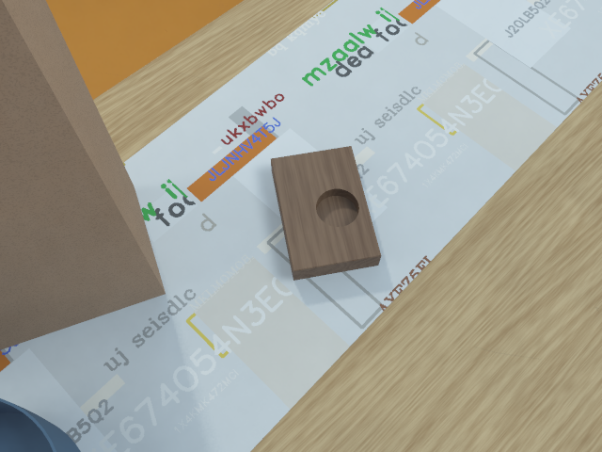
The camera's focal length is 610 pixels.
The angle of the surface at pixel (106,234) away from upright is 0 deg.
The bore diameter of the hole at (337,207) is 0.029m.
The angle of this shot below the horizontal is 64 deg.
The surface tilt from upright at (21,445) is 90 deg.
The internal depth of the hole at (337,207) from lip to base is 0.010m.
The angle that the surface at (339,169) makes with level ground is 0 deg.
